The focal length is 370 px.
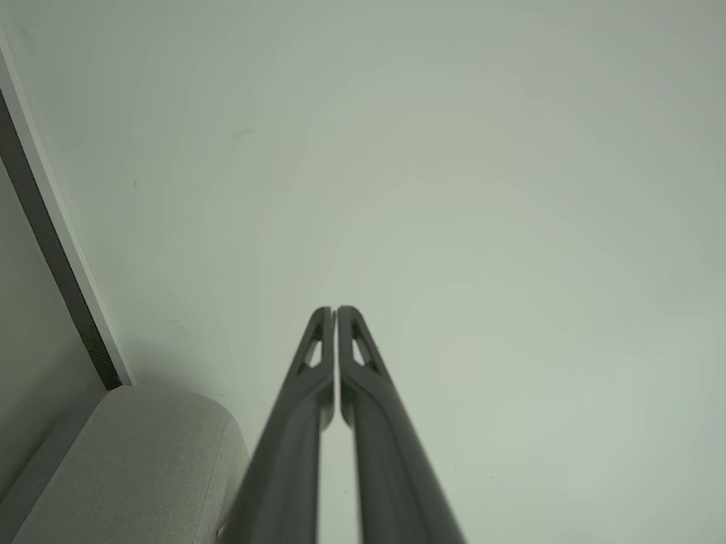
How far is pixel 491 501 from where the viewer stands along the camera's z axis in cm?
105.7

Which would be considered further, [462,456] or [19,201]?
[462,456]

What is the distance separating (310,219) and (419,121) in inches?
8.50

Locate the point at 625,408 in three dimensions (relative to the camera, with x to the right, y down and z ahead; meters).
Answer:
(0.605, 0.316, 0.874)

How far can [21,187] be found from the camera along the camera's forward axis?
0.52 m

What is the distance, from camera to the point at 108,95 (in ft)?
1.57

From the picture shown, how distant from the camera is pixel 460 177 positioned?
1.902 ft

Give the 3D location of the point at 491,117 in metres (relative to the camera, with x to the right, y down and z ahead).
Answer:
(0.179, -0.217, 0.540)

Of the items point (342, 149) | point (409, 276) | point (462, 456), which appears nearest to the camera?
point (342, 149)

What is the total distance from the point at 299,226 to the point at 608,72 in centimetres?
48.0

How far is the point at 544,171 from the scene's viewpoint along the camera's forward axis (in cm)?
58.5

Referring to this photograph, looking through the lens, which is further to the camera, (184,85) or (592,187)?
(592,187)

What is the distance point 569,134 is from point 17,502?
3.185 feet

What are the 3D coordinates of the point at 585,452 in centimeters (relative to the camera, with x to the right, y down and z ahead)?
(56.9, 46.4, 95.6)

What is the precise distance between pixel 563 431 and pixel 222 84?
1019 millimetres

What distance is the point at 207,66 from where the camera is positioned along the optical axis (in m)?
0.47

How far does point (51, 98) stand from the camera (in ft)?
1.55

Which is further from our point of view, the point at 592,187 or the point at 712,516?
the point at 712,516

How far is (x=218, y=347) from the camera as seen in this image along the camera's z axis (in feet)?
2.35

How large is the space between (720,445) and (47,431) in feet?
5.14

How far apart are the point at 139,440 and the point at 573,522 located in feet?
4.22

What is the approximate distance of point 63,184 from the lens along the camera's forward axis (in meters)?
0.53

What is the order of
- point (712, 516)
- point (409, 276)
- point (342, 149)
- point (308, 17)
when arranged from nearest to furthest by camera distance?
point (308, 17)
point (342, 149)
point (409, 276)
point (712, 516)
